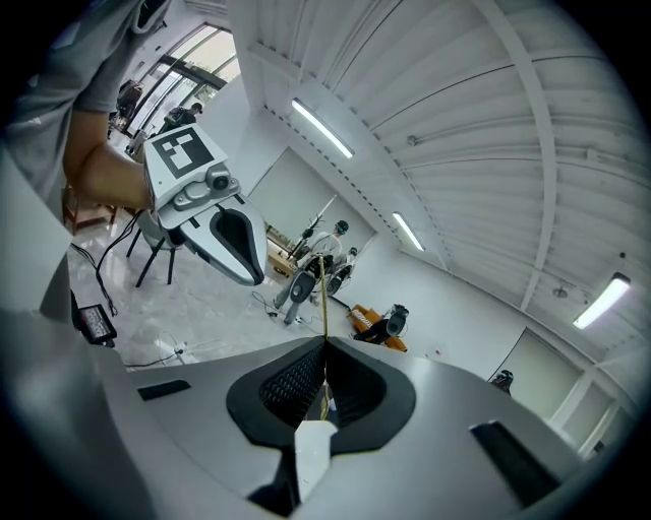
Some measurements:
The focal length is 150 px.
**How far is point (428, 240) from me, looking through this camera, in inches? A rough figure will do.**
114 in.

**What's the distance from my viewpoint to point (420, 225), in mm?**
2716 mm.

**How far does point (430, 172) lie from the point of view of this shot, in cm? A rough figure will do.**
150 cm.

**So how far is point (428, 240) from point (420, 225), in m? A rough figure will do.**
0.43 m.

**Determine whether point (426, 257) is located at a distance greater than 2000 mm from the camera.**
Yes.

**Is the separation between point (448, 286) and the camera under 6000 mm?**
Yes.

